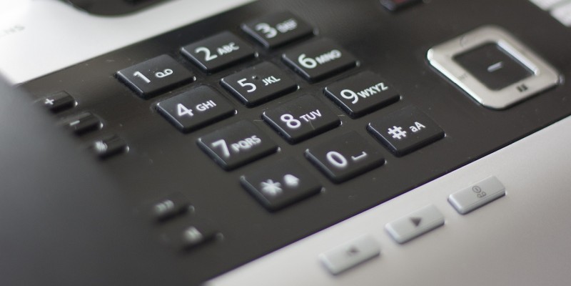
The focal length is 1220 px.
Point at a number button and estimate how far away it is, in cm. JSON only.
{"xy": [237, 144], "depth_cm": 24.7}
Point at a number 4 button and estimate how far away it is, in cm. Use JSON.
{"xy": [195, 109], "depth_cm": 25.4}
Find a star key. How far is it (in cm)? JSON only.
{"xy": [280, 184], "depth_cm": 24.1}
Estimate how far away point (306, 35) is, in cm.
28.2
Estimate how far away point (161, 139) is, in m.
0.249
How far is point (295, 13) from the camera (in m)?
0.290
